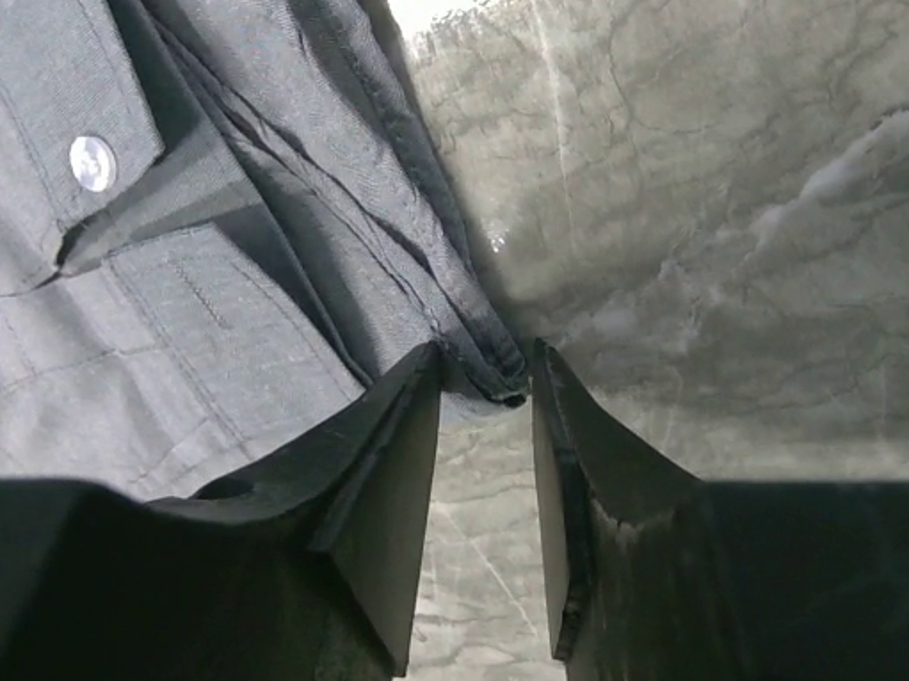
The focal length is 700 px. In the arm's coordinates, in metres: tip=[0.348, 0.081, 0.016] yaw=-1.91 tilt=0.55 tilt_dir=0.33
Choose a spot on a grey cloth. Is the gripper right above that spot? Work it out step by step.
Grey cloth: at (148, 331)
Where the gripper would land: (483, 361)
Offset right in the picture: about -0.090 m
Offset up in the picture: about -0.007 m, ignoring height (the point only appears above the landing spot because of the viewpoint)
Picture right, in the arm's axes = (cos(yaw), sin(yaw)) = (cos(-1.91), sin(-1.91)) = (-0.333, -0.943)
Picture up, in the arm's axes = (-sin(yaw), cos(yaw)) = (0.943, -0.333)
Move = offset right * picture right + offset up * picture up = -0.090 * (-0.333, -0.943) + (-0.007) * (0.943, -0.333) = (0.023, 0.087) m
New position = tip + move = (0.348, 0.081) + (0.023, 0.087) = (0.371, 0.168) m
Length of the move = sqrt(0.023^2 + 0.087^2) = 0.090 m
Lined up (within 0.02 m)? 0.090 >= 0.02, so no
